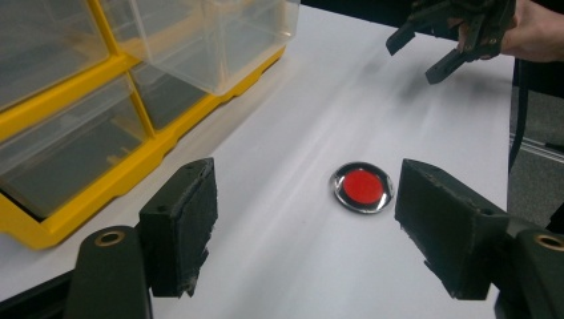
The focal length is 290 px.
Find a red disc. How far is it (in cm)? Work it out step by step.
Location: (363, 188)
Edges: (343, 186), (382, 186)
Span in pixels = 382 - 343 = 39 px
Actual span ≈ 4.0 cm
Depth = focal length * actual span / span in pixels = 290 * 4.0 / 39 = 29.7 cm
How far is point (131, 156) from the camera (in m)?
0.292
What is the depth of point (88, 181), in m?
0.265
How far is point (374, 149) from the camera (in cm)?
34.3
